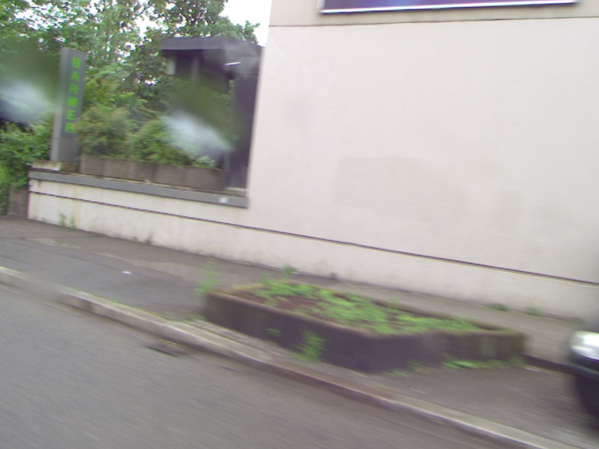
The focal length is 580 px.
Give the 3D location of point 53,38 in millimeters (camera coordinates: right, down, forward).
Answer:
(-7707, -5635, 18406)

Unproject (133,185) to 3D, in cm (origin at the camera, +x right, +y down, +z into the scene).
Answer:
(-332, -77, 1176)

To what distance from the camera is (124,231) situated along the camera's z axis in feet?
39.1

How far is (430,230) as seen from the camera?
28.6 feet

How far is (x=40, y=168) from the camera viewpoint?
43.5 ft

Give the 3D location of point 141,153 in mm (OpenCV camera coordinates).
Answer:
(-3193, -1405, 11853)

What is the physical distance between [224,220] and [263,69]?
107 inches

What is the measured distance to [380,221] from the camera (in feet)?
30.1

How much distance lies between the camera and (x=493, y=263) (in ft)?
27.0

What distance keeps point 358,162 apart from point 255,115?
8.87ft

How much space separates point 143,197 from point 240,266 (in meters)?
2.78

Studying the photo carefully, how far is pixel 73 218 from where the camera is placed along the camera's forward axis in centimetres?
1270

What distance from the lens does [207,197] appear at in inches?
424

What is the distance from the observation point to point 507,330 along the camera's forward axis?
274 inches

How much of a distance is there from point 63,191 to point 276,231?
18.2 feet

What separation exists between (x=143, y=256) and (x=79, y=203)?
10.8ft

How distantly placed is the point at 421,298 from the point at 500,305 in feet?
3.75

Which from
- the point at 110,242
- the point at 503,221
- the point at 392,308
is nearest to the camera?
the point at 392,308

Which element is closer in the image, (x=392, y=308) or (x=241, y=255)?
(x=392, y=308)

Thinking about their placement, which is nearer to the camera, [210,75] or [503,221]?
[503,221]

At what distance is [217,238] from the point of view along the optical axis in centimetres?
1074

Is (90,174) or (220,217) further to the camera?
(90,174)

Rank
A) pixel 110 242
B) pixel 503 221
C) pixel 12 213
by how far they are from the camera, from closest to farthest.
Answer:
pixel 503 221 → pixel 110 242 → pixel 12 213
